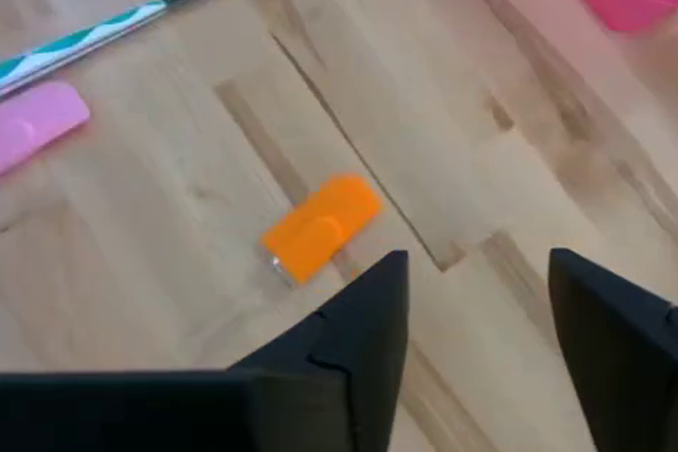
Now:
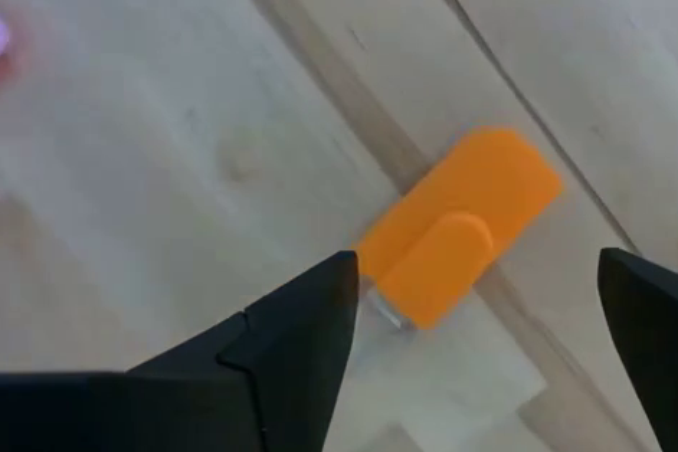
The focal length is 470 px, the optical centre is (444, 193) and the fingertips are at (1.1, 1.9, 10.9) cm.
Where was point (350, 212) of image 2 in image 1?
[264, 216]
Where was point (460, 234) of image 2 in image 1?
[323, 228]
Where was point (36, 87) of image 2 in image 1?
[95, 141]
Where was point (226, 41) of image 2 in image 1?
[208, 125]
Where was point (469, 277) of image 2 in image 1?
[328, 251]
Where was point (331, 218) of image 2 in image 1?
[253, 219]
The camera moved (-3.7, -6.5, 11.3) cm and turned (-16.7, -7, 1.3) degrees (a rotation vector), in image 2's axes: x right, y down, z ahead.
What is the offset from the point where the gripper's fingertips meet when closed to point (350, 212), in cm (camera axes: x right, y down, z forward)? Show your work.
Match in image 1: (264, 216)
Lens distortion: small
With the camera's turn undone = (264, 216) rotated by (16.7, 7, -1.3) degrees = (323, 82)
Disparity in y = 82 - 212 = -130 px
Pixels from centre = 82 - 193 = -111 px
Depth = (focal length × move down - pixels from centre × move ahead) / disparity = (470 × (-6.5) - (-111) × 11.3) / (-130) = (-3055 - (-1254.3)) / (-130) = -1800.7 / (-130) = 13.9 cm
Right of the camera = (x - centre x) × depth / focal length = (350 - 444) × 13.9 / 470 = -2.8 cm
Down from the camera = (y - centre y) × depth / focal length = (212 - 193) × 13.9 / 470 = 0.6 cm
From the fingertips = (right, down, depth) - fingertips = (-2.8, 0.6, 13.9) - (1.1, 1.9, 10.9) = (-3.9, -1.3, 3.0) cm
Is that point where the fingertips would close? no
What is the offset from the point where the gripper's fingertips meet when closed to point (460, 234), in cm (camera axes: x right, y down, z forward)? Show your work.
Match in image 1: (323, 228)
Lens distortion: small
With the camera's turn undone = (323, 228) rotated by (16.7, 7, -1.3) degrees = (380, 92)
Disparity in y = 92 - 234 = -142 px
Pixels from centre = 92 - 193 = -101 px
Depth = (focal length × move down - pixels from centre × move ahead) / disparity = (470 × (-6.5) - (-101) × 11.3) / (-142) = (-3055 - (-1141.3)) / (-142) = -1913.7 / (-142) = 13.5 cm
Right of the camera = (x - centre x) × depth / focal length = (460 - 444) × 13.5 / 470 = 0.5 cm
Down from the camera = (y - centre y) × depth / focal length = (234 - 193) × 13.5 / 470 = 1.2 cm
From the fingertips = (right, down, depth) - fingertips = (0.5, 1.2, 13.5) - (1.1, 1.9, 10.9) = (-0.6, -0.7, 2.6) cm
Is that point where the fingertips would close? no
